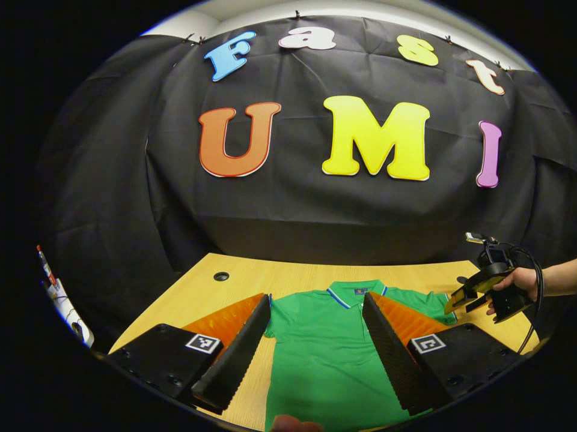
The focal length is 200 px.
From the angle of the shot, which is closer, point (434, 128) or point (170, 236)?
point (434, 128)

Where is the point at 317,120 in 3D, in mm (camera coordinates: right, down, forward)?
(70, -312, 482)

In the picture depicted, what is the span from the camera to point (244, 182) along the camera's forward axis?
0.56 m

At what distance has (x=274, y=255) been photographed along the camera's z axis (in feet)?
2.06

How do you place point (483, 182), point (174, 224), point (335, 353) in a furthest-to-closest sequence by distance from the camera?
point (174, 224) > point (483, 182) > point (335, 353)

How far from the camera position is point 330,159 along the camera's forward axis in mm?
500

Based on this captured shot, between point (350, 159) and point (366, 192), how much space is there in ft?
0.38

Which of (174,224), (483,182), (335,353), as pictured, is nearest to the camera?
(335,353)

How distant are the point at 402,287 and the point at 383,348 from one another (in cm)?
47.4

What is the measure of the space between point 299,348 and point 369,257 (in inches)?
15.83

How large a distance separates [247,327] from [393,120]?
615 millimetres

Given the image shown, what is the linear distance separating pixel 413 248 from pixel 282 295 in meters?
0.45

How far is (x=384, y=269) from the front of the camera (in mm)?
546

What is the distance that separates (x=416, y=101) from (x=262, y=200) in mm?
619

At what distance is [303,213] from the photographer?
21.81 inches

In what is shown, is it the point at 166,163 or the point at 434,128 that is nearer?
the point at 434,128

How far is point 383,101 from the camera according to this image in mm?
432

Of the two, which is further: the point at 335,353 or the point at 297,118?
the point at 297,118

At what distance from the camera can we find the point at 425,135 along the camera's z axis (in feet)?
1.40

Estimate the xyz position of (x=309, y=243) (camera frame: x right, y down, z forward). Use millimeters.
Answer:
(65, 99, 586)

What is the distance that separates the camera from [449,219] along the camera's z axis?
46.7cm

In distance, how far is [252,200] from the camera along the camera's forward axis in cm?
57.3

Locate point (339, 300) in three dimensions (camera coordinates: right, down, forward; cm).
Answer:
(12.0, 23.9, 42.2)
